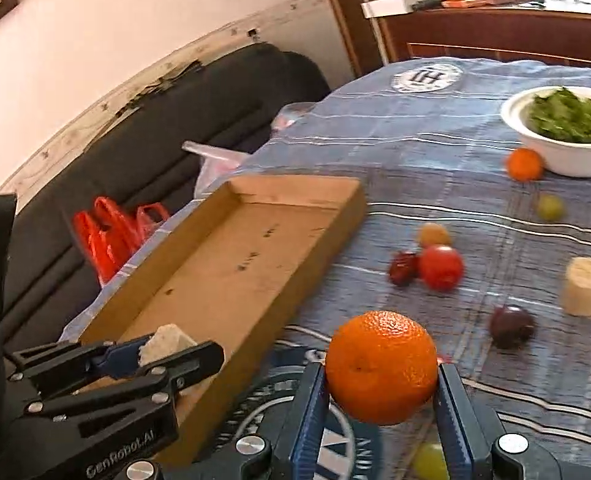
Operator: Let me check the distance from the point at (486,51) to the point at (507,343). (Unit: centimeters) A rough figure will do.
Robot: 90
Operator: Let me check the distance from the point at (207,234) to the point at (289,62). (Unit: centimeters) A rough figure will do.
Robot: 108
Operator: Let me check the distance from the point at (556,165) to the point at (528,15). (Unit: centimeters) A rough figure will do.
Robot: 62
